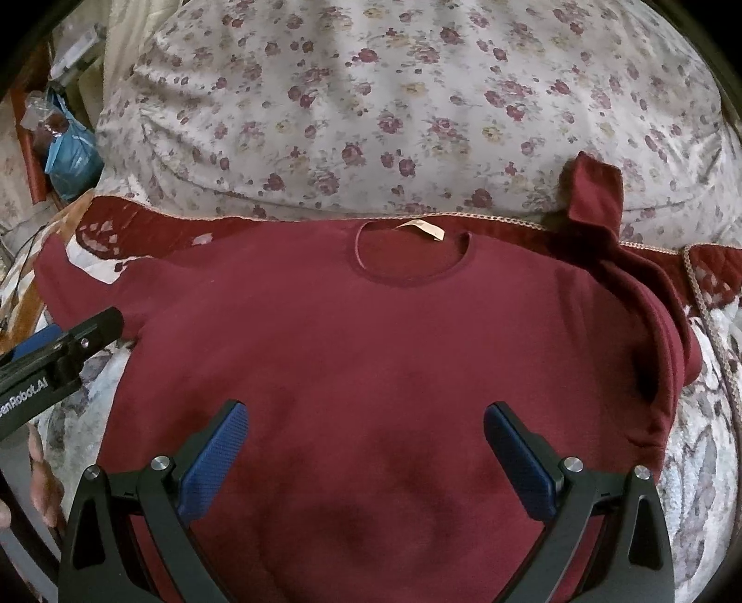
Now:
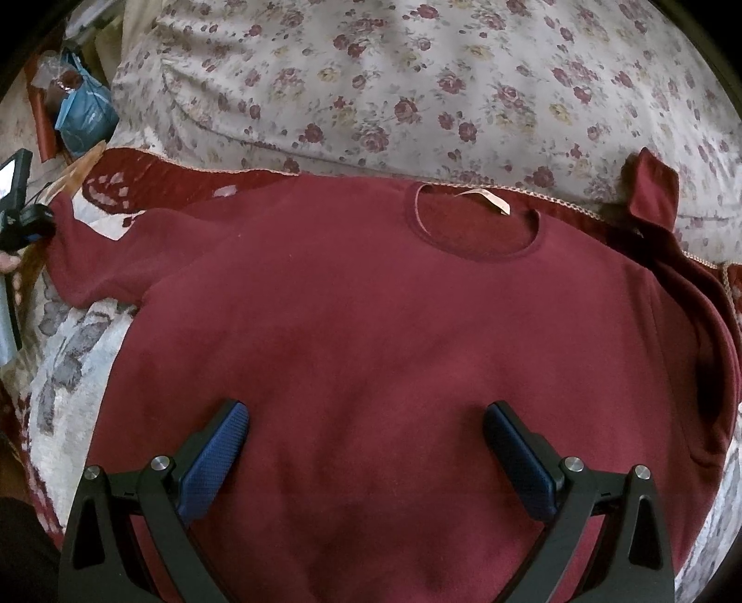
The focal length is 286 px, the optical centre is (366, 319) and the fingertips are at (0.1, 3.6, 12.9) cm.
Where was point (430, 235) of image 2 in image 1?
[365, 269]
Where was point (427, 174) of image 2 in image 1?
[375, 210]
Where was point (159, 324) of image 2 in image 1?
[153, 355]
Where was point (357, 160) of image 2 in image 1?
[314, 203]
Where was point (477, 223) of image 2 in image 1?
[409, 252]
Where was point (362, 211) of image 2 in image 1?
[311, 253]
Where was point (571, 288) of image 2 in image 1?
[492, 298]
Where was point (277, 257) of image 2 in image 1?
[243, 296]
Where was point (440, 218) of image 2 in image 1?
[377, 253]
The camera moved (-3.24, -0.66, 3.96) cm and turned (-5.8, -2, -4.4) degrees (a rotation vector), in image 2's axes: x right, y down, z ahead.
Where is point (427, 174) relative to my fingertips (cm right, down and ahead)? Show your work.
Same point in image 1: (375, 210)
Lens distortion: too large to triangulate
Depth by eye ~ 27.5 cm
Right of the camera ~ 6.6 cm
Down from the camera ~ -15.7 cm
Offset = (right, down, depth) - fingertips = (6.6, -15.7, 27.5) - (0.1, 3.6, 12.9) = (6.5, -19.3, 14.6) cm
Between the fingers? no
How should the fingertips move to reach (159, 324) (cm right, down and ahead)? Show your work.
Same point in image 1: (153, 355)
Lens distortion: too large to triangulate
Depth by eye ~ 13.5 cm
Right of the camera ~ -12.0 cm
Down from the camera ~ 0.3 cm
Offset = (right, down, depth) - fingertips = (-12.0, 0.3, 13.5) - (0.1, 3.6, 12.9) = (-12.1, -3.3, 0.6) cm
Between the fingers? no
